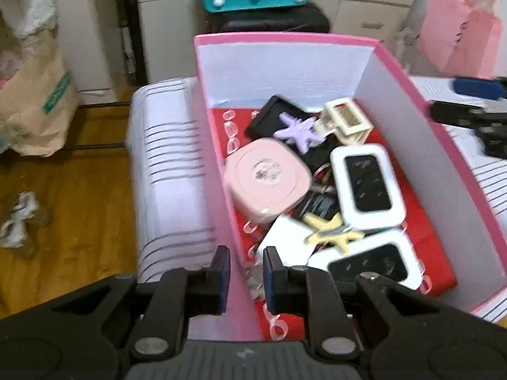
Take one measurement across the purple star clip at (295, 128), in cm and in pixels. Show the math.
Actual size ≈ 5.2 cm
Endpoints: (279, 118), (320, 143)
Size in pixels = √((320 − 279)² + (143 − 118)²) = 48 px
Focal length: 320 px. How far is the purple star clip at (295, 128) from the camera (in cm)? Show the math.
Distance = focal length × actual size ÷ size in pixels = 320 × 5.2 ÷ 48 = 34.7 cm
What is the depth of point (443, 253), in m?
0.254
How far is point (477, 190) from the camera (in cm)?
21.2
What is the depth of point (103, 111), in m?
1.261
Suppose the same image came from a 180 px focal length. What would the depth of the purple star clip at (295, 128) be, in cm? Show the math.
Distance = focal length × actual size ÷ size in pixels = 180 × 5.2 ÷ 48 = 19.5 cm
